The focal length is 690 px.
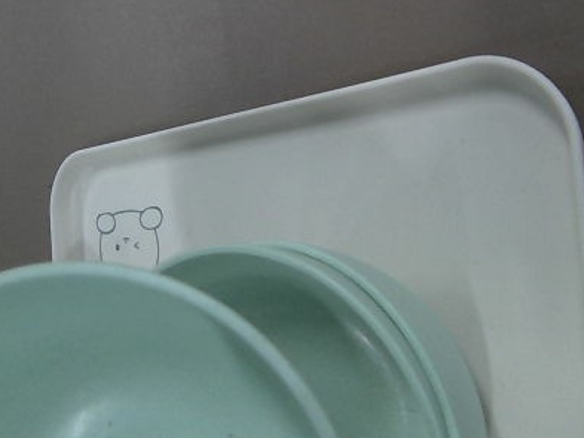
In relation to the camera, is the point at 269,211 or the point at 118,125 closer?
the point at 269,211

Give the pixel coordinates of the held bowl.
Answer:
(80, 422)

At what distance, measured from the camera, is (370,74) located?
0.889 ft

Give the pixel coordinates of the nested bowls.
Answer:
(416, 377)

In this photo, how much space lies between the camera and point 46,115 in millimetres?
433

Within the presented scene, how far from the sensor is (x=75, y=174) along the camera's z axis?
0.400 meters

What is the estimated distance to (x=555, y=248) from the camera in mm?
224

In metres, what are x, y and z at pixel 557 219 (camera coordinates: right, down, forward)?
(0.087, 0.000, 0.223)

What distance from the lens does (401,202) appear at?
0.861 feet

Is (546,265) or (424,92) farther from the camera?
(424,92)

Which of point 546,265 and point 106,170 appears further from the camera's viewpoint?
point 106,170

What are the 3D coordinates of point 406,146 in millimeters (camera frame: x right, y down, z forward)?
(44, -28, 260)

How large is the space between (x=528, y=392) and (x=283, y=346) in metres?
0.090

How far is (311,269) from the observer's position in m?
0.246

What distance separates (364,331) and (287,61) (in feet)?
0.406

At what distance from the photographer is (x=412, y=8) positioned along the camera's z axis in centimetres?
25.7

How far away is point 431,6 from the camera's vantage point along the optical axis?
0.251 m

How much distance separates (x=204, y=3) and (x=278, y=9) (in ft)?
0.164

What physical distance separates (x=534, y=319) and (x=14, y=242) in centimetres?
35.4
